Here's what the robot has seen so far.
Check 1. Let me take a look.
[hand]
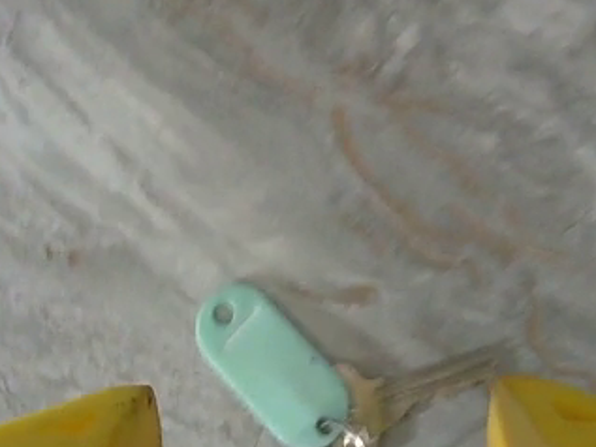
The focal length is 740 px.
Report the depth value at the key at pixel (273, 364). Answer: roughly 19.5 cm
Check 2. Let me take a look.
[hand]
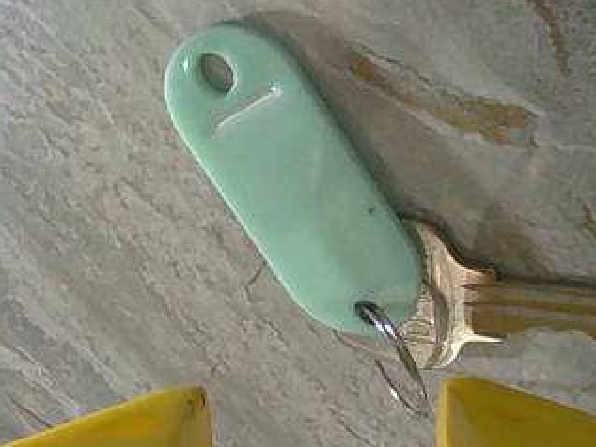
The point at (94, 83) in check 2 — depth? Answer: roughly 11.0 cm
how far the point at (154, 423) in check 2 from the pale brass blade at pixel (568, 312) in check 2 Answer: roughly 5.4 cm
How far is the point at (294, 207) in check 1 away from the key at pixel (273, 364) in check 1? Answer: roughly 4.1 cm
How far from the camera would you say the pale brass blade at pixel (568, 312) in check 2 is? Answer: roughly 9.7 cm
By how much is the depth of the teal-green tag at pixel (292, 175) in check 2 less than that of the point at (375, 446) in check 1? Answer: 8.4 cm
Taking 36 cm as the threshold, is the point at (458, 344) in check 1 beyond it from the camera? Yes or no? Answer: no
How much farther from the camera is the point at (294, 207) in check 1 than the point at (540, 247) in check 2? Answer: 10.6 cm
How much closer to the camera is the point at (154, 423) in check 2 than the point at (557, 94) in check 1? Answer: 10.3 cm
